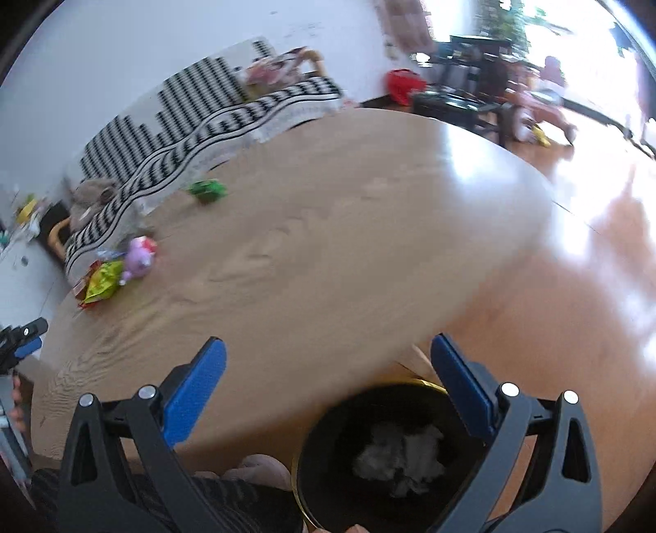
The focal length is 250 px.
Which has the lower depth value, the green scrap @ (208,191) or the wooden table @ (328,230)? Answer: The wooden table
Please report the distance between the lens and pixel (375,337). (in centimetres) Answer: Approximately 15.0 cm
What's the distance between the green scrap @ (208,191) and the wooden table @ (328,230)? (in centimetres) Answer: Approximately 23.8 cm
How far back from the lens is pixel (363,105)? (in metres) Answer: Approximately 1.833 m
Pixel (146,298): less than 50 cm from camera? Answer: Yes
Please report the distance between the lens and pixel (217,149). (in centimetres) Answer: Approximately 89.6 cm
